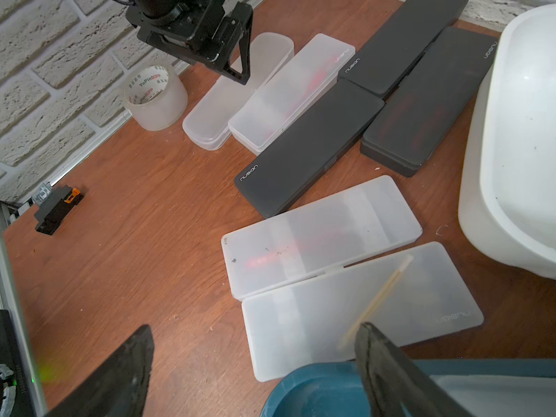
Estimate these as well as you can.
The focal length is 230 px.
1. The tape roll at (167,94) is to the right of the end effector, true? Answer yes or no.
no
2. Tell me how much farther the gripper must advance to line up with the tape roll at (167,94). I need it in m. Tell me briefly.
Approximately 0.333 m.
